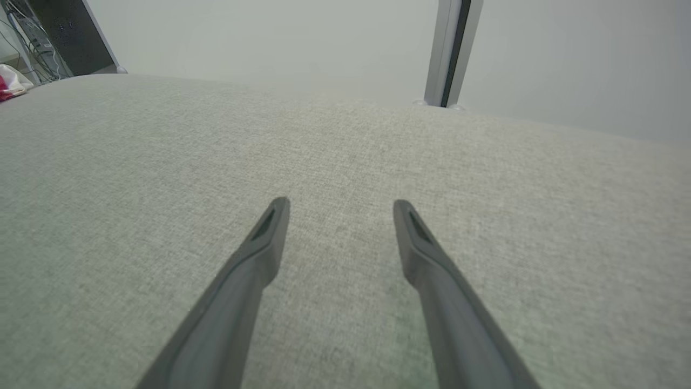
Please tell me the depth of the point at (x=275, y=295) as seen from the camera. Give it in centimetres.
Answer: Around 10 cm.
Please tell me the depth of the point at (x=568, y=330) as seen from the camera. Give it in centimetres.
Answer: Around 9 cm.
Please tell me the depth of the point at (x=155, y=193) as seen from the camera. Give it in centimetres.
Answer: Around 15 cm.
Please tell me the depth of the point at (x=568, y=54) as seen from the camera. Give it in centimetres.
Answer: Around 39 cm.
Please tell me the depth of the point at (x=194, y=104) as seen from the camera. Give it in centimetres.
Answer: Around 26 cm.
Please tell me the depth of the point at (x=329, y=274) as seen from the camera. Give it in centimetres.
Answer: Around 11 cm.
